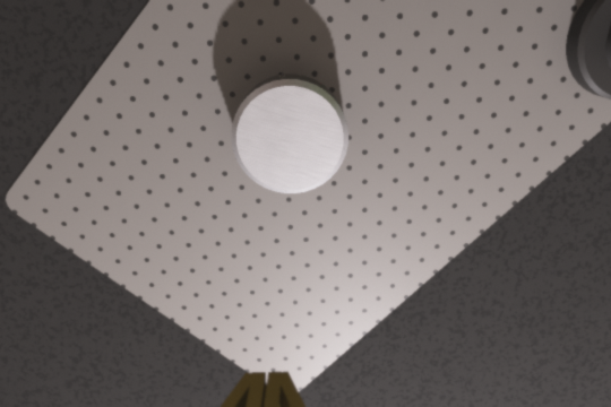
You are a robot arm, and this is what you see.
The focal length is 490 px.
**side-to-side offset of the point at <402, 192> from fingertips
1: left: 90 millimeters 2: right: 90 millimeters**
2

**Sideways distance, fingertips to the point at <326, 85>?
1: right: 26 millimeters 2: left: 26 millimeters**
1

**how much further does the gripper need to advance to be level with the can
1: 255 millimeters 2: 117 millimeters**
1

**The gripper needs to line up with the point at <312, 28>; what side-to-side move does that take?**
Right: 15 millimeters.

